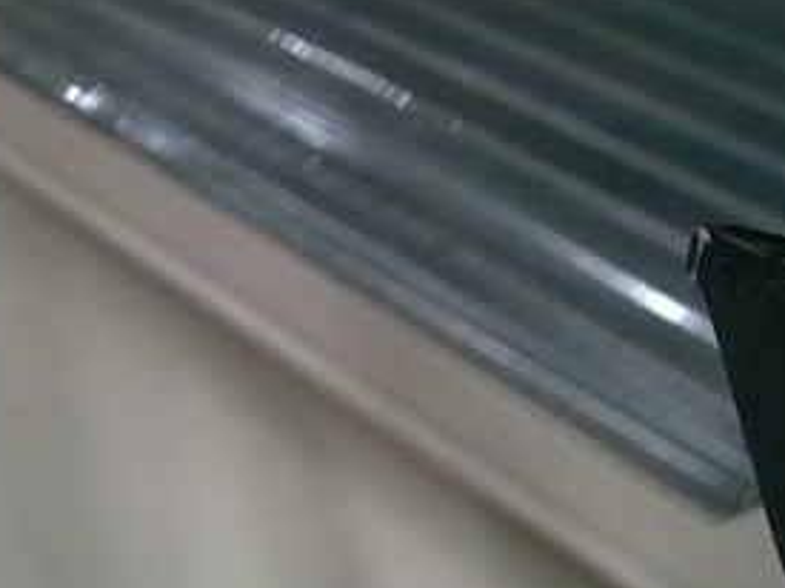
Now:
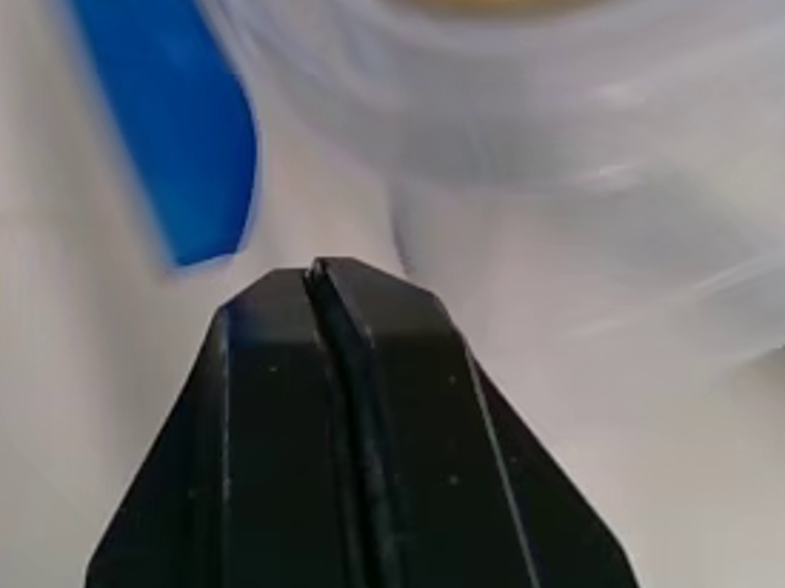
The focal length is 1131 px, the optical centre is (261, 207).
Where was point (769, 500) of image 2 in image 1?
out of view
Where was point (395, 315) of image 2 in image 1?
on the gripper
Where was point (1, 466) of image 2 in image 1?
out of view
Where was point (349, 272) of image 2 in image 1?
on the gripper
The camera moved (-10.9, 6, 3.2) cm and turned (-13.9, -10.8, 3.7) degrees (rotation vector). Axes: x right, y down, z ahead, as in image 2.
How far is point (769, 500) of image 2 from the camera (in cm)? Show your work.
Same point in image 1: out of view, so can't triangulate
Depth ≈ 13.6 cm
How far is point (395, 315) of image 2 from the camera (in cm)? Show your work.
Same point in image 1: it moves with the camera, so can't triangulate
Depth ≈ 8.0 cm
